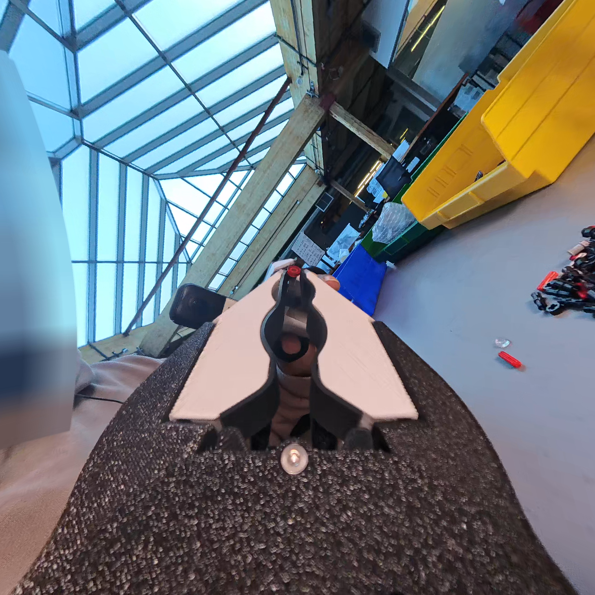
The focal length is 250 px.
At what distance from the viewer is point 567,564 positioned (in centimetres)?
8.6

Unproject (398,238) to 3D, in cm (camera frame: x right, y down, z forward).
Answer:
(21.5, -12.7, 53.3)

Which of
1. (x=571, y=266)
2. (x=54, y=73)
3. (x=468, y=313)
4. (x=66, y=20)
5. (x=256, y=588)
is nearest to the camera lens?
(x=256, y=588)

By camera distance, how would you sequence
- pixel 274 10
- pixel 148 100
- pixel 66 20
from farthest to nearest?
pixel 148 100
pixel 274 10
pixel 66 20

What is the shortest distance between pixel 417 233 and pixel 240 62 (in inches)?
245.27

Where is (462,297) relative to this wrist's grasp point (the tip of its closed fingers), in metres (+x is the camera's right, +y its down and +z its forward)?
(0.171, 0.014, 0.106)

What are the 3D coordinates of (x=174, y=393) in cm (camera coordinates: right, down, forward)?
(-3.4, 2.6, 6.9)

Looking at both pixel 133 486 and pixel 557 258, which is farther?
pixel 557 258

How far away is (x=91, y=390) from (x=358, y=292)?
17.14 inches

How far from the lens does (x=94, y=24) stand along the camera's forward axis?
343.9cm

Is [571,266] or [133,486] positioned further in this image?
[571,266]

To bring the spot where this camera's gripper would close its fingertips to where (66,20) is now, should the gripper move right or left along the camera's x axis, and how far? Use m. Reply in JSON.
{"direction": "left", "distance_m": 2.985}

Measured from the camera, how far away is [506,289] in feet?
0.69

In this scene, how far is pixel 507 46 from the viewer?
11.793 ft

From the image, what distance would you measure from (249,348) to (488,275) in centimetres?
26.3

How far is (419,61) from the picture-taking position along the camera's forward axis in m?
4.66

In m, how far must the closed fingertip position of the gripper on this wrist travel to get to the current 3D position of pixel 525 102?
0.30

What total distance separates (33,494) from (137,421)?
200 millimetres

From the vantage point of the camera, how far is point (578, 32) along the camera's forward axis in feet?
0.79

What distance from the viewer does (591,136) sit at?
253 mm

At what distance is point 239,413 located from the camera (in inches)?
2.56

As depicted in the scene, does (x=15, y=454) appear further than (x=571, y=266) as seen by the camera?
Yes

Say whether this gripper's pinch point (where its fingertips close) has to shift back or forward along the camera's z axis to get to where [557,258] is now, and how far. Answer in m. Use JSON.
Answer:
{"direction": "forward", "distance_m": 0.031}

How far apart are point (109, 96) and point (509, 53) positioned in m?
6.42

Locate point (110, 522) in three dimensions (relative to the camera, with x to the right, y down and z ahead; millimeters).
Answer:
(-32, 39, 43)

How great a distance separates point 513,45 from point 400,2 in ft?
5.96

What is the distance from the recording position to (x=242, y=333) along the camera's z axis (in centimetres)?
8.9
